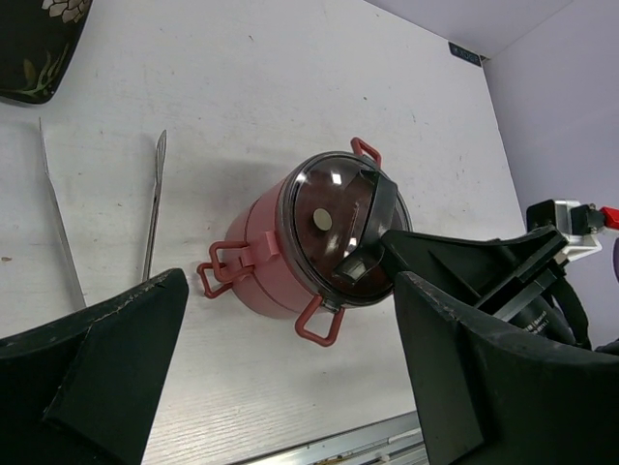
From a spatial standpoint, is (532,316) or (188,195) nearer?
(532,316)

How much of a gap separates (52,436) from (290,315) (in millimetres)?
345

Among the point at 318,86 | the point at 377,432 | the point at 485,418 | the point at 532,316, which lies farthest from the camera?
the point at 318,86

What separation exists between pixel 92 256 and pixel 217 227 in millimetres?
131

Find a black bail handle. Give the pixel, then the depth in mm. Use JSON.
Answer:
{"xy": [382, 215], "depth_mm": 310}

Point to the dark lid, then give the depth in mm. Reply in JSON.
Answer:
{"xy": [324, 228], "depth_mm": 336}

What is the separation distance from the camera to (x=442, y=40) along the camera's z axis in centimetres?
80.2

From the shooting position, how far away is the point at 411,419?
507 millimetres

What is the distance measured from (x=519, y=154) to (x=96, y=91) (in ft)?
2.700

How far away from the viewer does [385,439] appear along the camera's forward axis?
480 mm

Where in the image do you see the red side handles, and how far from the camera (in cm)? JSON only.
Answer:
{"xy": [218, 271], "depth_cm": 34.9}

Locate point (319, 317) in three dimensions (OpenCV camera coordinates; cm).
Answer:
(2.2, 10.1, 47.5)

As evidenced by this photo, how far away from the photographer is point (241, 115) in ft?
1.613

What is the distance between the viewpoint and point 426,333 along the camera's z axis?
0.364 ft

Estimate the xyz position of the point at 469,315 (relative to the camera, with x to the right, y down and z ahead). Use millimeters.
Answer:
(43, 20, 96)

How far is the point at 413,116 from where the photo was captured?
67.7 centimetres

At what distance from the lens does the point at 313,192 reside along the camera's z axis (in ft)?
1.101

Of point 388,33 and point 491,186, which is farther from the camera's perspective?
point 491,186

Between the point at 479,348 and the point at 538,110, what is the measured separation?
914 mm

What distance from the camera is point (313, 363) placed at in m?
0.454
